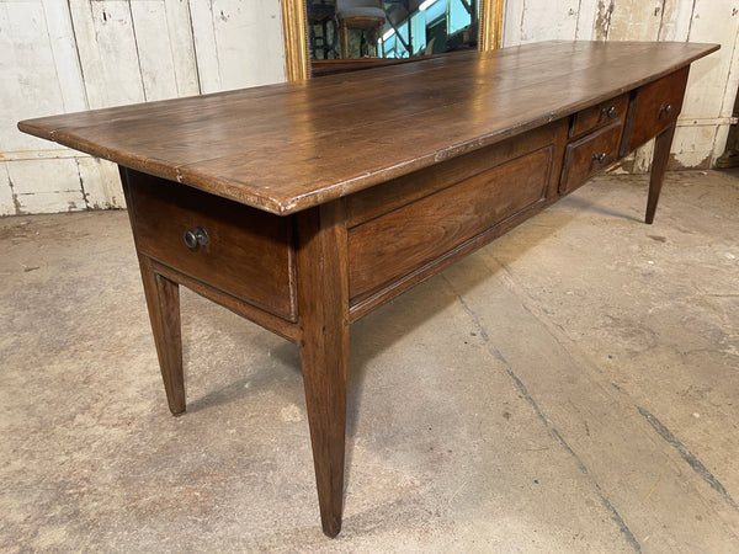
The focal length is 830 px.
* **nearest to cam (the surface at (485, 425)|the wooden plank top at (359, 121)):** wooden plank top at (359, 121)
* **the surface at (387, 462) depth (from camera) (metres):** 2.99
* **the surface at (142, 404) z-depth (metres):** 3.32
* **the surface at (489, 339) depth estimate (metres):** 3.76
